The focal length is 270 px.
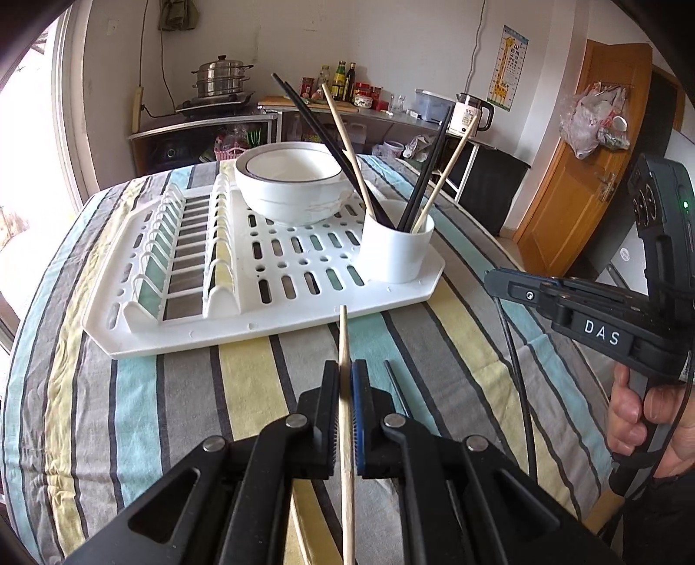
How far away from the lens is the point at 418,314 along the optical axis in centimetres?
25.6

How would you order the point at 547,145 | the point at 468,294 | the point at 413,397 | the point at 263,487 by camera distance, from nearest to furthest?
the point at 263,487 → the point at 413,397 → the point at 468,294 → the point at 547,145

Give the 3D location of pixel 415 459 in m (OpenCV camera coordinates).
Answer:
(0.019, 0.043, 0.060)

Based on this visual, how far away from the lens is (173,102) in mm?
998

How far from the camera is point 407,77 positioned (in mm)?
1137

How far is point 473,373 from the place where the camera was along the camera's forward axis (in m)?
0.218

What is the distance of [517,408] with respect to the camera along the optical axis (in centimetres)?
19.7

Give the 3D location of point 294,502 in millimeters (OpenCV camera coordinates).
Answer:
(-31, 128, 131)

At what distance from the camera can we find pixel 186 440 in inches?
5.73

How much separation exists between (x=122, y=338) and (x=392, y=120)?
1236 mm

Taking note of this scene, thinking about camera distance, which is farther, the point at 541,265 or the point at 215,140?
the point at 541,265

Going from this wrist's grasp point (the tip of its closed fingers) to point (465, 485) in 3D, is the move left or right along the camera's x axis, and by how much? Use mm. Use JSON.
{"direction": "right", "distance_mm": 34}

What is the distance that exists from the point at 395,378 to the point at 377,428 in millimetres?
132

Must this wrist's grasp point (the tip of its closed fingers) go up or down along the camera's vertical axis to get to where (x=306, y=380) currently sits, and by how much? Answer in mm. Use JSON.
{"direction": "down", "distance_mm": 28}

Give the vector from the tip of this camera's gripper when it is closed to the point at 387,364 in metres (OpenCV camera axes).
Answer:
(0.036, 0.019, 0.082)

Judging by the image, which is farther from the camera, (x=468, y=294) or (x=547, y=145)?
(x=547, y=145)

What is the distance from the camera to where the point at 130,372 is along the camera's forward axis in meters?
0.166

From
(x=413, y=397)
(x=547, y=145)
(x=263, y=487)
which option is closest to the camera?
(x=263, y=487)

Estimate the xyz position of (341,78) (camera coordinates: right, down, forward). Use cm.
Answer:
(-0.9, -120.8, 109.8)

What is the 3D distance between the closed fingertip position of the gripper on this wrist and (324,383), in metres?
0.032

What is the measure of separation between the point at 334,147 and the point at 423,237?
0.112 m

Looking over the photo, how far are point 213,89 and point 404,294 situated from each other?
1300 mm

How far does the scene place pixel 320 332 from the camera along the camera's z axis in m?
0.225

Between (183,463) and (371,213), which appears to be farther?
(371,213)

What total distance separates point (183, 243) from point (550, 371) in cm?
45.6

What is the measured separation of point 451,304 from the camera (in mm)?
276

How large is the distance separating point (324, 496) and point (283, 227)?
28.3 cm
